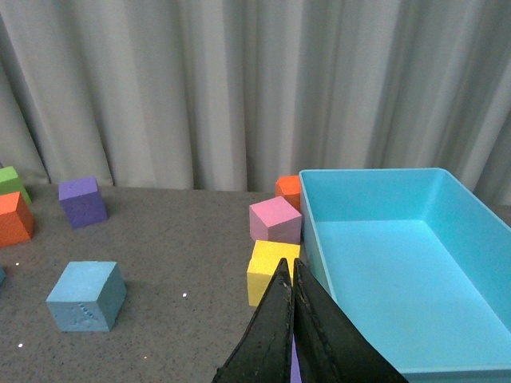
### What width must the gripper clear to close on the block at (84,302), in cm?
8.8 centimeters

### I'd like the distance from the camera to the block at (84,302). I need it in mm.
345 millimeters

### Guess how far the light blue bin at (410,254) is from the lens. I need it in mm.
490 millimeters

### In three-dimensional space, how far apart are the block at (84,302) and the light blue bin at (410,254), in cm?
45.3 centimeters

